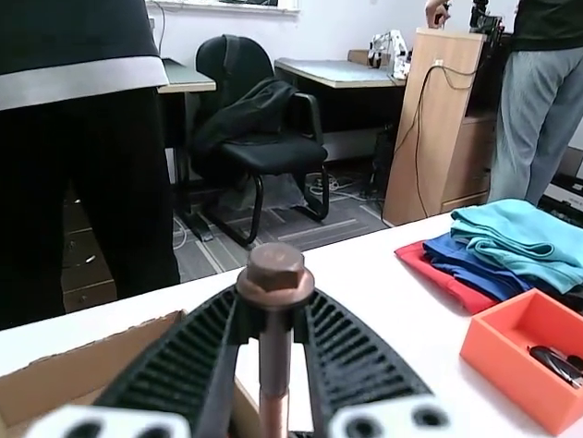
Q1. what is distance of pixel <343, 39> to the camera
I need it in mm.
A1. Around 2296 mm.

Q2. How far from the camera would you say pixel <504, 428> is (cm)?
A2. 34.5 cm.

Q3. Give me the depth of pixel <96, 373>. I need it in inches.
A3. The depth is 13.6 in.

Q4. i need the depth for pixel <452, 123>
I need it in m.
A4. Roughly 1.676 m.

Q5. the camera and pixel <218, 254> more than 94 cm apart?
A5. Yes.

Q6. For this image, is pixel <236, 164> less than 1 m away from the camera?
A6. No.

